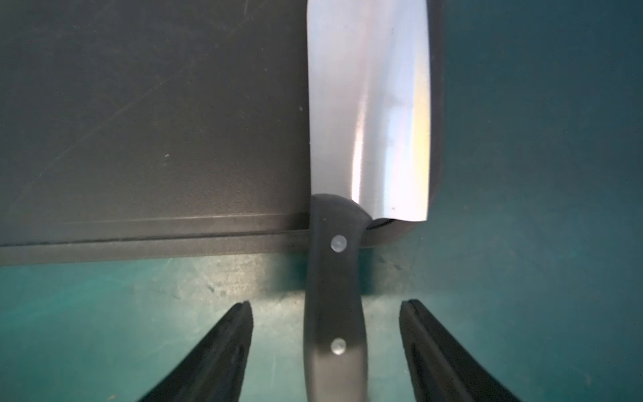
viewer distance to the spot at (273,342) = 13 centimetres
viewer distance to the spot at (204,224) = 13 centimetres
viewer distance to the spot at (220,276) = 13 centimetres
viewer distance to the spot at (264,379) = 14 centimetres
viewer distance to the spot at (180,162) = 12 centimetres
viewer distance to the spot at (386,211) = 12 centimetres
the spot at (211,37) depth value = 12 centimetres
